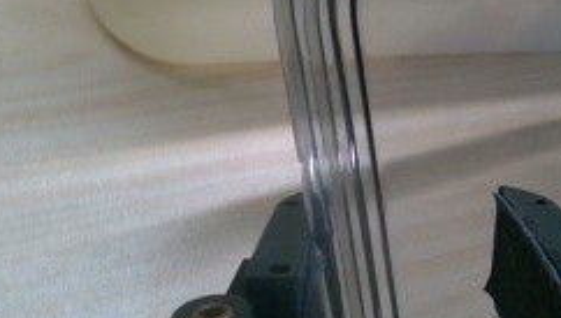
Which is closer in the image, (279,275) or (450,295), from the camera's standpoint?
(279,275)

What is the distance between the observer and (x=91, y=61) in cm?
16.2

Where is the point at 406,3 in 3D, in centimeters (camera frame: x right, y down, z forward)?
(4.3, -5.3, 17.1)

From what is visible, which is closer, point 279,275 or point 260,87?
point 279,275

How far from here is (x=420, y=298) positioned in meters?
0.16

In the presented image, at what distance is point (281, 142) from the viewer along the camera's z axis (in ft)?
0.56

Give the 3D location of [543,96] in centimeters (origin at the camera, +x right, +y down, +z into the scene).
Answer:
(13.1, -3.2, 23.6)

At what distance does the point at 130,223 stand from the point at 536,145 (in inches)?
6.91

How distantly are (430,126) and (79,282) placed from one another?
135 mm

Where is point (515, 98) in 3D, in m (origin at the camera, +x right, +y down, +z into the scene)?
(0.111, -0.029, 0.227)

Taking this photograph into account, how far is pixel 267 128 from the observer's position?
0.563 ft

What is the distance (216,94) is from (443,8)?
87 millimetres

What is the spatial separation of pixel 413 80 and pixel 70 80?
12.5 centimetres

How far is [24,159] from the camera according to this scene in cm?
14.3

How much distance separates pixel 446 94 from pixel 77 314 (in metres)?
0.16

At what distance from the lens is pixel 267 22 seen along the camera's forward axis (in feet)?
0.53

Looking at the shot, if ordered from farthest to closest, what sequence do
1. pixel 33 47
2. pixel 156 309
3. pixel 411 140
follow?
pixel 411 140 > pixel 33 47 > pixel 156 309

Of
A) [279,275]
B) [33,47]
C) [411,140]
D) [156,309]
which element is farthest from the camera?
[411,140]

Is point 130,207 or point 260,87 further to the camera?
point 260,87

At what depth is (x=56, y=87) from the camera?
6.09 inches

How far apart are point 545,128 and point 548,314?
0.597 feet

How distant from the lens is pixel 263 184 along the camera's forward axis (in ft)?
0.53

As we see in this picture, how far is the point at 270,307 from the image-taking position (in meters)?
0.07
